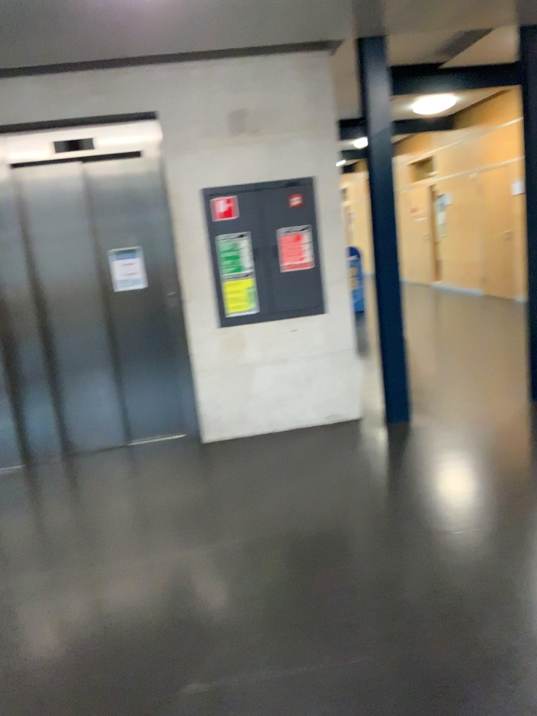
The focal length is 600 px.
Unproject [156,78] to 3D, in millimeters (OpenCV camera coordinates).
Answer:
(-720, -1768, 3891)

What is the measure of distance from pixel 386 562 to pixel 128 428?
2580 mm

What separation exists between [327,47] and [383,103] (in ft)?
1.73

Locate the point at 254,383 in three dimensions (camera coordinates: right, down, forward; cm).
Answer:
(-9, 24, 435)

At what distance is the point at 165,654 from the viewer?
2.14 metres

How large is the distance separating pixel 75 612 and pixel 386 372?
8.48ft

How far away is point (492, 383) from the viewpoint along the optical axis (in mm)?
4594

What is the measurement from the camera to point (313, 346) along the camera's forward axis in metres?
4.36

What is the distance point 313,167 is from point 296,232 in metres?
0.45

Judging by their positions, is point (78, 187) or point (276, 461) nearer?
point (276, 461)

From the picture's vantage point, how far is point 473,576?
2373 mm

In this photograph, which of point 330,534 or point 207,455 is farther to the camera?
point 207,455

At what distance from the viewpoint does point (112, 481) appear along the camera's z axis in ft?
12.5

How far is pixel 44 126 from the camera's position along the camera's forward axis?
395cm

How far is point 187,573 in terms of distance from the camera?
2646 millimetres

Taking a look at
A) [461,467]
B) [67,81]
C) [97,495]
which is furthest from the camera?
[67,81]

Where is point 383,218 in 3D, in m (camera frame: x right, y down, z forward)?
(0.80, -0.91, 4.11)

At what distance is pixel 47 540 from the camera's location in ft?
10.2

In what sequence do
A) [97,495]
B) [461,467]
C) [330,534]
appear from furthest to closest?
[97,495] > [461,467] > [330,534]

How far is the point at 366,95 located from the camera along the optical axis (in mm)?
3895

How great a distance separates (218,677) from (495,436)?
239 centimetres

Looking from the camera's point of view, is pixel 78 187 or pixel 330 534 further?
pixel 78 187

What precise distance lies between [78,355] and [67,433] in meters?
0.60
